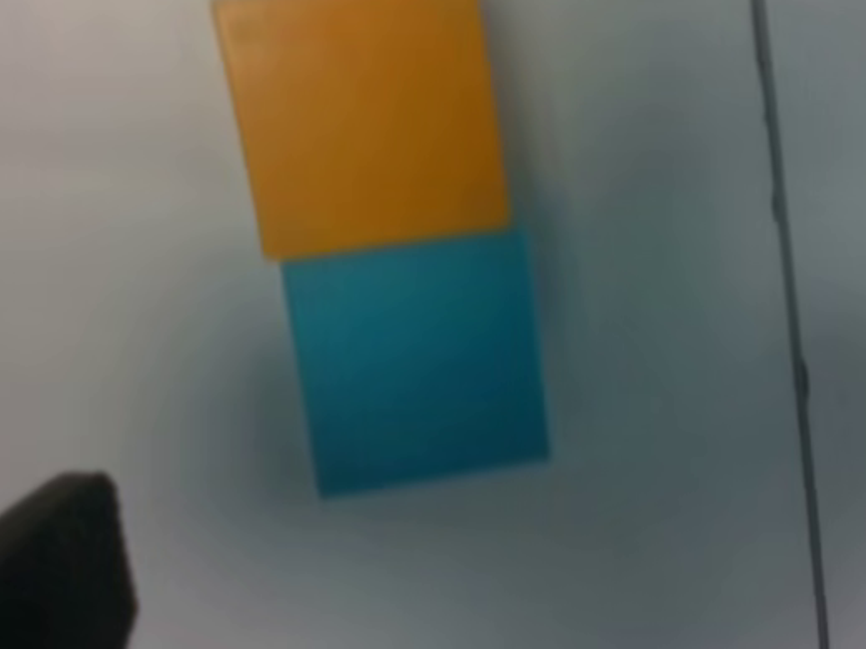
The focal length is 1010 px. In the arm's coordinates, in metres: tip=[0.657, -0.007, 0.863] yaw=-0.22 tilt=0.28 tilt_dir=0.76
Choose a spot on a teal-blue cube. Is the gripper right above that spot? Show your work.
Teal-blue cube: at (374, 352)
Spot straight below the gripper: (439, 359)
Gap right in the picture ≈ -0.012 m
Gap up in the picture ≈ 0.002 m
Picture right, in the arm's axes = (cos(yaw), sin(yaw)) = (cos(-0.22), sin(-0.22)) = (0.976, -0.218)
Picture up, in the arm's axes = (-sin(yaw), cos(yaw)) = (0.218, 0.976)
Move = gap right × picture right + gap up × picture up = -0.012 × (0.976, -0.218) + 0.002 × (0.218, 0.976) = (-0.011, 0.005) m
New position = tip + move = (0.657, -0.007) + (-0.011, 0.005) = (0.646, -0.002) m
Length of the move = √((-0.011)² + 0.005²) = 0.012 m
Lined up (within 0.02 m)? 0.012 < 0.02, so yes
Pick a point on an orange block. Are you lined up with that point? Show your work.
Orange block: at (411, 115)
Spot straight below the gripper: (439, 359)
Gap right in the picture ≈ -0.005 m
Gap up in the picture ≈ 0.043 m
Picture right, in the arm's axes = (cos(yaw), sin(yaw)) = (cos(-0.22), sin(-0.22)) = (0.976, -0.218)
Picture up, in the arm's axes = (-sin(yaw), cos(yaw)) = (0.218, 0.976)
Move = gap right × picture right + gap up × picture up = -0.005 × (0.976, -0.218) + 0.043 × (0.218, 0.976) = (0.004, 0.043) m
New position = tip + move = (0.657, -0.007) + (0.004, 0.043) = (0.661, 0.036) m
Length of the move = √(0.004² + 0.043²) = 0.043 m
Lined up (within 0.02 m)? 0.043 ≥ 0.02, so no
